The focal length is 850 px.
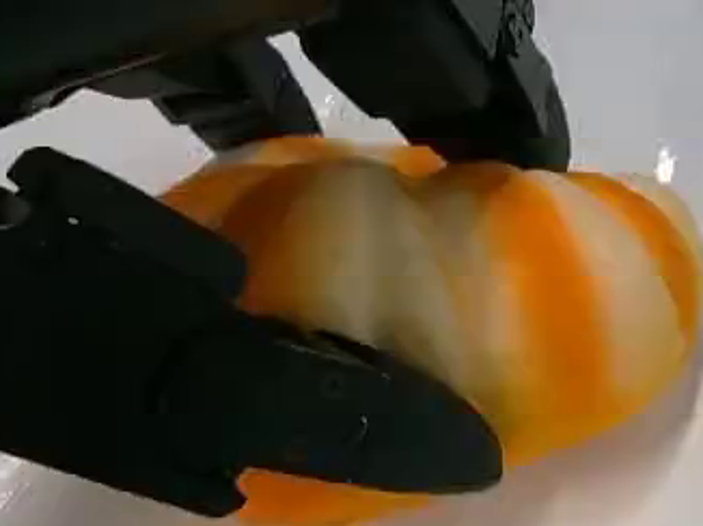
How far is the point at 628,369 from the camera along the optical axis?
137 millimetres

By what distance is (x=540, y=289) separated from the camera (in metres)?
0.131

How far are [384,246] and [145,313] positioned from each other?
4.3 cm

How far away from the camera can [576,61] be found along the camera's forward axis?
234mm

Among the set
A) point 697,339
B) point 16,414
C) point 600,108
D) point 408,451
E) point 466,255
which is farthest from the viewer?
point 600,108

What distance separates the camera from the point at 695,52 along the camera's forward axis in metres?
0.229

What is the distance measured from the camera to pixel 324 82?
0.798ft

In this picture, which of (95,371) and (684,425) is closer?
(95,371)

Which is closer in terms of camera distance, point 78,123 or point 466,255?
point 466,255

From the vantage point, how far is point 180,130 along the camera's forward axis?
0.240 m

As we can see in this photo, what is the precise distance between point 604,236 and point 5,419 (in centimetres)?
9.4

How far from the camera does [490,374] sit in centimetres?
12.7

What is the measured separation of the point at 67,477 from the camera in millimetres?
167

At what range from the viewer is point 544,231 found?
13.4 centimetres

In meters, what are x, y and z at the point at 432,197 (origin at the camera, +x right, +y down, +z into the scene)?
(0.013, -0.011, 0.136)

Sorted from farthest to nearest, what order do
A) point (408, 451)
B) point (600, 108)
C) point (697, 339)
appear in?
point (600, 108) → point (697, 339) → point (408, 451)

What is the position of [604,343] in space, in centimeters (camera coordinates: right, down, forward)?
(4.0, 1.3, 13.3)

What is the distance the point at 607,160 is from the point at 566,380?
0.292 feet

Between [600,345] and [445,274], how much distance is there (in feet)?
0.092

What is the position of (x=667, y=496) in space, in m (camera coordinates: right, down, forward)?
(0.054, 0.040, 0.144)

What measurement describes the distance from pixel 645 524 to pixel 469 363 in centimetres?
4.6

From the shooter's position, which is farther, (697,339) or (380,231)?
(697,339)
